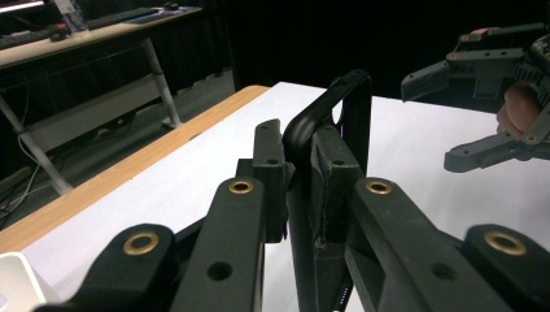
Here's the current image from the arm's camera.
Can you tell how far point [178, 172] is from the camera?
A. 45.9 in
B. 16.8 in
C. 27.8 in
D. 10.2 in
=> B
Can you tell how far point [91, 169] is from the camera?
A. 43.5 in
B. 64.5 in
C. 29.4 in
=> B
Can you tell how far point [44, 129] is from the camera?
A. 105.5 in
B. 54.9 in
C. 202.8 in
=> B
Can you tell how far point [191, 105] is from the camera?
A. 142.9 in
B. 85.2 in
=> B
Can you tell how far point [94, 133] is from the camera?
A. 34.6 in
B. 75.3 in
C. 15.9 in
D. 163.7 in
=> B
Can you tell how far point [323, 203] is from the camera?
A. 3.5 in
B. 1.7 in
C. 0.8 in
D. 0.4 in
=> A
